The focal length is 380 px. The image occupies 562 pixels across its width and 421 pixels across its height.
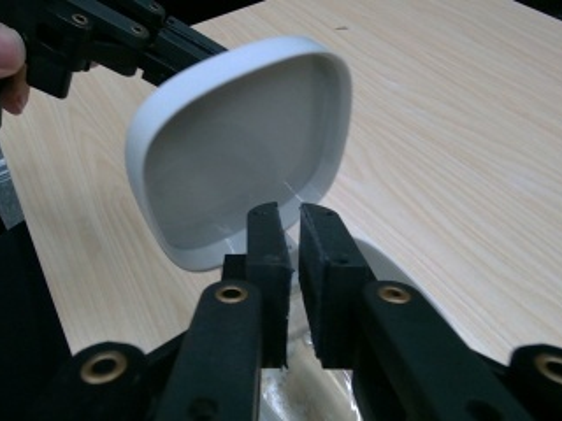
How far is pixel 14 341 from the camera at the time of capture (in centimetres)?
29.3

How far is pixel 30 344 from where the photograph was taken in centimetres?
29.3

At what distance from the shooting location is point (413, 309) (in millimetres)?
66

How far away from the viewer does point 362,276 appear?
77mm

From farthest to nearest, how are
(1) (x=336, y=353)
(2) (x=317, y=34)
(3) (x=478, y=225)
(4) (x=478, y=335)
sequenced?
(2) (x=317, y=34) > (3) (x=478, y=225) > (4) (x=478, y=335) > (1) (x=336, y=353)

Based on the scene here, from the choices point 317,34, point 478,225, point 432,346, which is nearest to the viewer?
point 432,346

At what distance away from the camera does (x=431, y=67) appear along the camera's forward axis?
1.334 ft

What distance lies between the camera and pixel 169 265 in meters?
0.26

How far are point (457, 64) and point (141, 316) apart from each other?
0.39m

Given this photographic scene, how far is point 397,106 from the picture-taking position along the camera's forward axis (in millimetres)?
368

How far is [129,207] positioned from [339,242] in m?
0.24

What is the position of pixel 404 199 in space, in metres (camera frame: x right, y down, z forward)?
(0.095, -0.009, 0.301)

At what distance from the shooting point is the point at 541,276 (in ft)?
0.87

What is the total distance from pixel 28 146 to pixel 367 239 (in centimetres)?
30.1

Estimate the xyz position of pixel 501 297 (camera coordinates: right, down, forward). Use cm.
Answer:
(14.2, 5.6, 25.5)

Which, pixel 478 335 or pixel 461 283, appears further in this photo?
pixel 461 283

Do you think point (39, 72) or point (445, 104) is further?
point (445, 104)

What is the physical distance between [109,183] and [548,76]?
437mm

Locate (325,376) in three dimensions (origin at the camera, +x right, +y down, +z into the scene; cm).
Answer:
(2.5, 9.5, 21.9)

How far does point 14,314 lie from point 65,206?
0.11 metres

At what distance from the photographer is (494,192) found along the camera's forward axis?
12.12 inches

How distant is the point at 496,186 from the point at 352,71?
181 mm

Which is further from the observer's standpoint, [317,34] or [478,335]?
[317,34]
